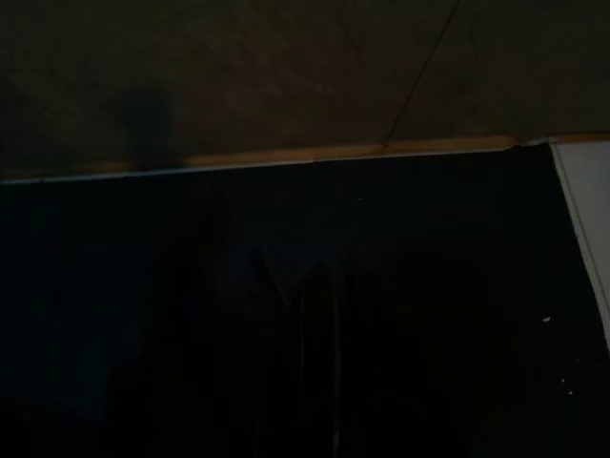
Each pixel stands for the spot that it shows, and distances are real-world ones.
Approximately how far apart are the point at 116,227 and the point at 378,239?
49.2 centimetres

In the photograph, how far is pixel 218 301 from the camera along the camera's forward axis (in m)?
0.690

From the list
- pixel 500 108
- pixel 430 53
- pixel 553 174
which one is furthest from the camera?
pixel 553 174

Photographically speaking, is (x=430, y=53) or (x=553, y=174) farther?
(x=553, y=174)

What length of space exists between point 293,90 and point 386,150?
309mm

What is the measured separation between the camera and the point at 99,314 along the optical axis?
678 millimetres

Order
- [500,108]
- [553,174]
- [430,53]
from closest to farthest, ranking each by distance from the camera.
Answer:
1. [430,53]
2. [500,108]
3. [553,174]

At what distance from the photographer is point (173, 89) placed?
48.5cm

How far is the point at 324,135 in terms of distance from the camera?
0.634m

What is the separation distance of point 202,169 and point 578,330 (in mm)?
775

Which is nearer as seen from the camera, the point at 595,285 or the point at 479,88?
the point at 479,88

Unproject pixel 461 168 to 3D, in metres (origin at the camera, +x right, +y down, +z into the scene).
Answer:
(0.319, -0.108, 0.788)

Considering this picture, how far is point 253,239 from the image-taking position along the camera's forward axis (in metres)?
0.722

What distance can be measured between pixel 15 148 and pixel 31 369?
36.7 centimetres

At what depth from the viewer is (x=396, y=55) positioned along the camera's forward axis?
46.8cm

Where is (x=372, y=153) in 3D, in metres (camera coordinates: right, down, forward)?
(0.132, -0.135, 0.766)

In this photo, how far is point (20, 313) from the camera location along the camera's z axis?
673 mm

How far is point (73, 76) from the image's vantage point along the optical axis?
44.8 cm

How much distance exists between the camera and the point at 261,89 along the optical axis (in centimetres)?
50.2

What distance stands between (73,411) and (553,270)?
89.5cm

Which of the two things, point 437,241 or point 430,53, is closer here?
point 430,53

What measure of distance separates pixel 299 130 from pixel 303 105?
69mm

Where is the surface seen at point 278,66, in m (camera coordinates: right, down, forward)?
(-0.032, -0.185, 0.464)
